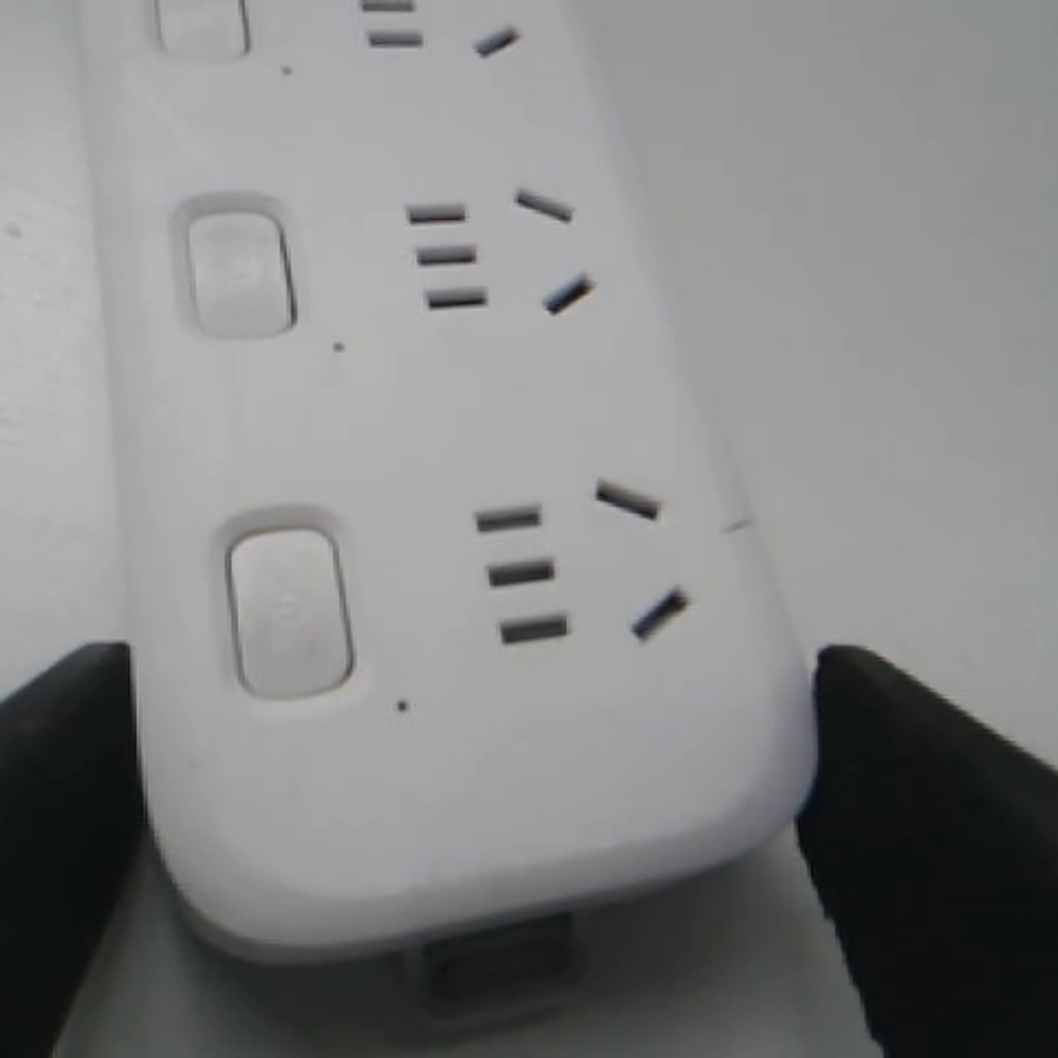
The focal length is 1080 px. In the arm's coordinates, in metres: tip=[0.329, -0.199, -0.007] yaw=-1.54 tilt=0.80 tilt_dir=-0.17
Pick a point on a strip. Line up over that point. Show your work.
Strip: pixel (430, 441)
Going straight down, the gripper lands at: (482, 769)
Error right in the picture ~ -0.009 m
Error up in the picture ~ 0.033 m
Picture right, in the arm's axes = (cos(yaw), sin(yaw)) = (cos(-1.54), sin(-1.54)) = (0.031, -1.000)
Picture up, in the arm's axes = (-sin(yaw), cos(yaw)) = (1.000, 0.031)
Move = error right * picture right + error up * picture up = -0.009 * (0.031, -1.000) + 0.033 * (1.000, 0.031) = (0.033, 0.010) m
New position = tip + move = (0.329, -0.199) + (0.033, 0.010) = (0.362, -0.189) m
Distance to move = sqrt(0.033**2 + 0.010**2) = 0.034 m
Lined up before the move (within 0.02 m)? 0.034 >= 0.02, so no
